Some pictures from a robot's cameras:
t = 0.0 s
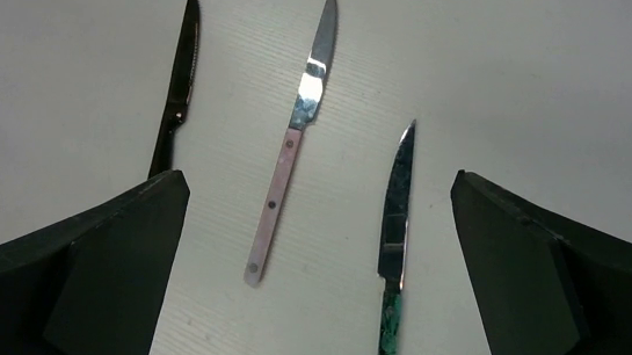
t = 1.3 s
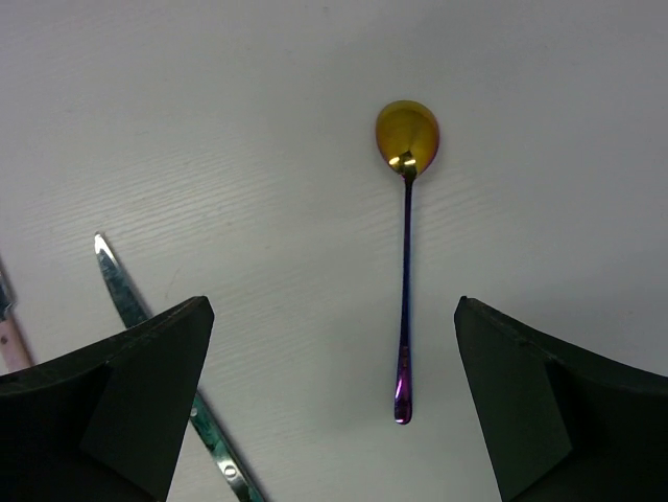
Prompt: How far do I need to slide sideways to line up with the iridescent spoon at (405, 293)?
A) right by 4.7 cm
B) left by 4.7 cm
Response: A

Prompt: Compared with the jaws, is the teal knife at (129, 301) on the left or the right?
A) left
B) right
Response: A

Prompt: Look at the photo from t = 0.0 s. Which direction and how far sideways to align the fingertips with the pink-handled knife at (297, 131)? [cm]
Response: Left by 1.5 cm.

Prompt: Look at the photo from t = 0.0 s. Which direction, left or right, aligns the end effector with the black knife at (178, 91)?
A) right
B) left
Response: B

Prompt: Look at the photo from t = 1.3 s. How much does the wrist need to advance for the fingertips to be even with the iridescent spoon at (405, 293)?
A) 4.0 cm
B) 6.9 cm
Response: B

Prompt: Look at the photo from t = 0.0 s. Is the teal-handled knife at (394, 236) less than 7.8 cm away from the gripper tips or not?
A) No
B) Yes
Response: A

